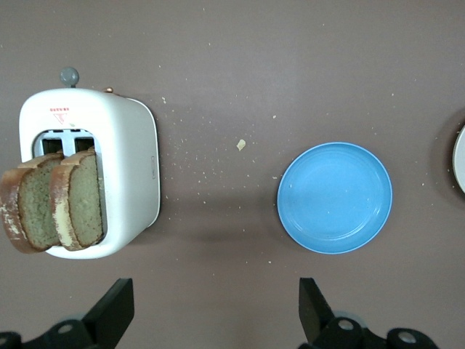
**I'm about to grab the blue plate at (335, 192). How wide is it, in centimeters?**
It's about 19.7 cm across.

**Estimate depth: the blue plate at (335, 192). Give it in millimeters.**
The blue plate at (335, 192) sits about 501 mm away.

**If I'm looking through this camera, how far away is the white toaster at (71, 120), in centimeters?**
33.9 cm, roughly.

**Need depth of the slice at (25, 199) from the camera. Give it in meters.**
It's 0.292 m away.

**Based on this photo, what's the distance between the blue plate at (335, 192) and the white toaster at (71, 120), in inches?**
About 16.6 in, straight-line.

